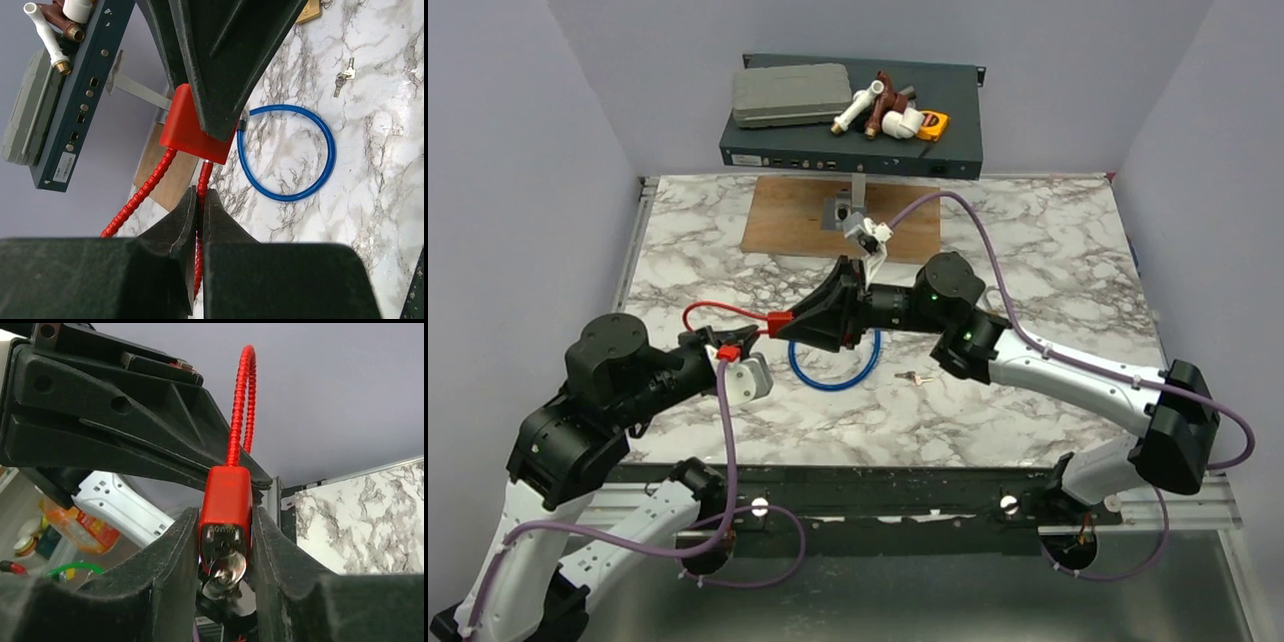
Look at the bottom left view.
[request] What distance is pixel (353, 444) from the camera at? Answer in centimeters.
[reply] Close to 63.5 cm.
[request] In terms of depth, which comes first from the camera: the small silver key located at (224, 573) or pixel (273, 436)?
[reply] It looks like the small silver key located at (224, 573) is nearer.
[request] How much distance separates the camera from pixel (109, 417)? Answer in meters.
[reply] 0.168 m, roughly.
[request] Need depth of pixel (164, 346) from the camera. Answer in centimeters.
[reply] Maybe 57.3 cm.
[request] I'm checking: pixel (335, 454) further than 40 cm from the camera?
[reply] Yes
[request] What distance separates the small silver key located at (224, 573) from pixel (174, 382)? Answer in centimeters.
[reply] Roughly 11.9 cm.
